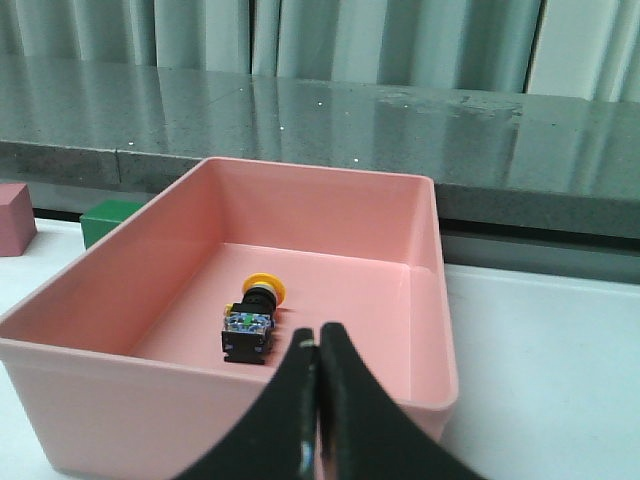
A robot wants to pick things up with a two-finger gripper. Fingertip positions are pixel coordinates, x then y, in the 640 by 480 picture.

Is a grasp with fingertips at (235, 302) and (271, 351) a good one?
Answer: No

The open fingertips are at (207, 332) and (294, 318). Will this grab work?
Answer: Yes

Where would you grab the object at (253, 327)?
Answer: [[217, 317], [285, 326]]

